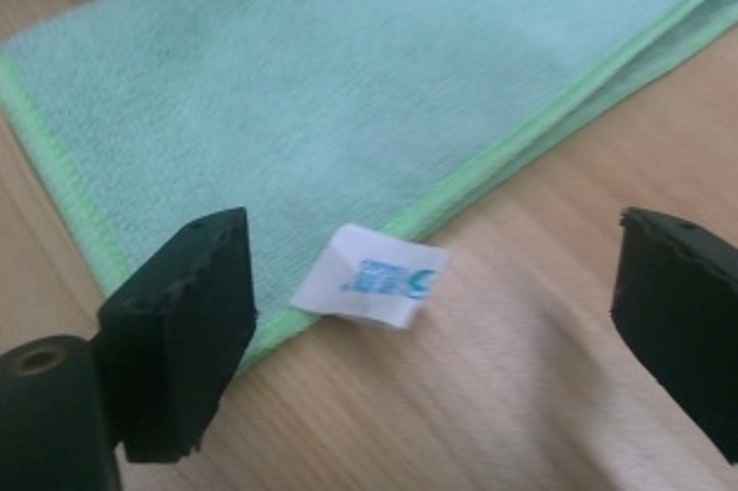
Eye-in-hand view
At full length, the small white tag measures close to 27 millimetres.
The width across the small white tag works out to 19 millimetres.
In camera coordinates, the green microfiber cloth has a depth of 157 millimetres.
